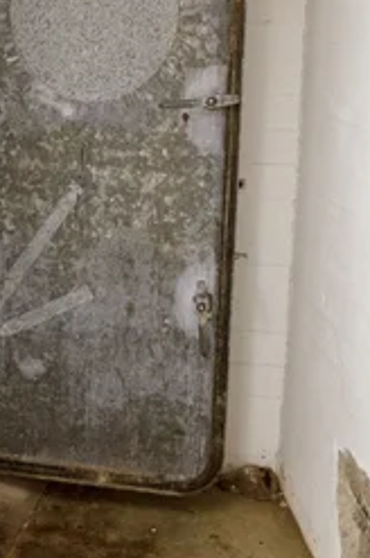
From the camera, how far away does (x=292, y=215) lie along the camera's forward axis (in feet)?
11.8

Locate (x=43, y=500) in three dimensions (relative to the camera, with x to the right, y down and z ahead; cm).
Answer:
(-55, 86, 358)

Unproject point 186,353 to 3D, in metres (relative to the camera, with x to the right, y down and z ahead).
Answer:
(0.00, 0.28, 3.44)

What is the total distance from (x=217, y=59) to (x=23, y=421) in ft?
5.07

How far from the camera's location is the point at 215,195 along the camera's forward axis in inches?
130

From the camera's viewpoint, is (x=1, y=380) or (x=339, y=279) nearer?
(x=339, y=279)

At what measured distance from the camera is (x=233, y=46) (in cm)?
318

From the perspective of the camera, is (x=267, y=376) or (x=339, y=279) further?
(x=267, y=376)

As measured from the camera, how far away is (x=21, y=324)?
3.47 metres

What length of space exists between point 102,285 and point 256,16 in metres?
1.15

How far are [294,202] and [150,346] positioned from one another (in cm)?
79

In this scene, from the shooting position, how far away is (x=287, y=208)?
3.59 metres

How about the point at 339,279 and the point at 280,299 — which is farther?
the point at 280,299

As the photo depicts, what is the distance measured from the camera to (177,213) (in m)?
3.33

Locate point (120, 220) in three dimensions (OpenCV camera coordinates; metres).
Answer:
(-0.24, -0.22, 3.36)

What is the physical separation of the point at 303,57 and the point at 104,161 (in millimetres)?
843

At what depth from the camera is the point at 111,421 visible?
3515 mm

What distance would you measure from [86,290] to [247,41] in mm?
1105

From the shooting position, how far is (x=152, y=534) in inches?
134

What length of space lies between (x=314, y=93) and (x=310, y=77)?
0.10m

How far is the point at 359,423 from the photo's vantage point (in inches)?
107
